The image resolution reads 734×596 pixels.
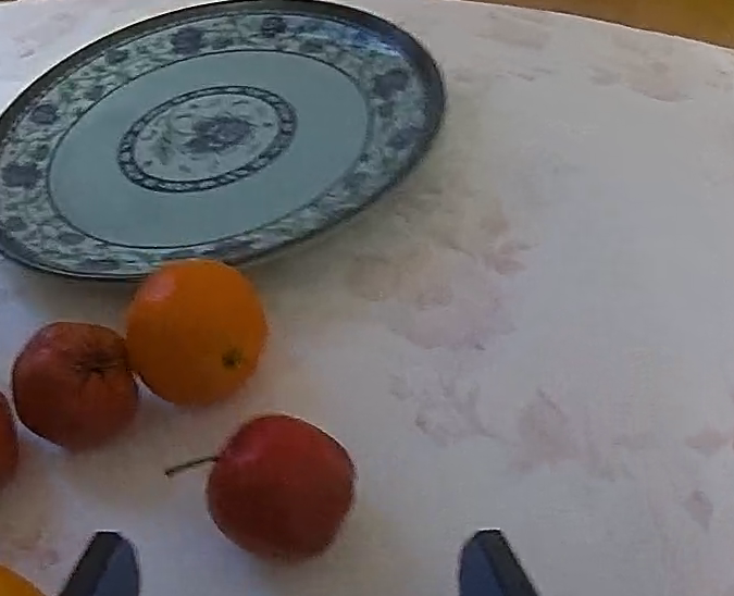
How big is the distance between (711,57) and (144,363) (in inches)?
11.37

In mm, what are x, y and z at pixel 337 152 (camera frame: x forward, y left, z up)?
(227, 9, 50)

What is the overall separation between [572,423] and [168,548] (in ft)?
0.334

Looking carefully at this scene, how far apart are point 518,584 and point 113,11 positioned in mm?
385

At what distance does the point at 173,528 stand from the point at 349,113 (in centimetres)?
16.1

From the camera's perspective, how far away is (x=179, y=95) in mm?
262

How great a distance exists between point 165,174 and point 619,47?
212mm

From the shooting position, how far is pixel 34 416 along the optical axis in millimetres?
146

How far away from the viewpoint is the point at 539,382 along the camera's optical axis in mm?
167

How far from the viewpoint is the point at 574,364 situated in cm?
17.0

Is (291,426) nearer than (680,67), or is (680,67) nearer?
(291,426)

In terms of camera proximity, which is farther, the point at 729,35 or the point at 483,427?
the point at 729,35

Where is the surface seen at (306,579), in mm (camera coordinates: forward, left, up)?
(137, 13, -61)

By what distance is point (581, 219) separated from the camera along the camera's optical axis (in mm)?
207

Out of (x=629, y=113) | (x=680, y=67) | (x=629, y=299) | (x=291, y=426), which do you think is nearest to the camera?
(x=291, y=426)

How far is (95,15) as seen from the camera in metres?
0.356

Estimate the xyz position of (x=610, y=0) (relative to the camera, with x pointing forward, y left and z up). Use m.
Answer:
(0.339, -0.140, 0.171)

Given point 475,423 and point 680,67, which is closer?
point 475,423

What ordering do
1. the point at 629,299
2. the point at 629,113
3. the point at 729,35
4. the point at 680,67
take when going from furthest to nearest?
the point at 729,35, the point at 680,67, the point at 629,113, the point at 629,299

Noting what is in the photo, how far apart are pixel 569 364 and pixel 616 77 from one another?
15.7 cm

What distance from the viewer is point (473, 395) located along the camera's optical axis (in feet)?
0.544

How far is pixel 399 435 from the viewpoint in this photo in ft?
0.524

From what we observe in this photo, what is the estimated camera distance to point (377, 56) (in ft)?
0.849
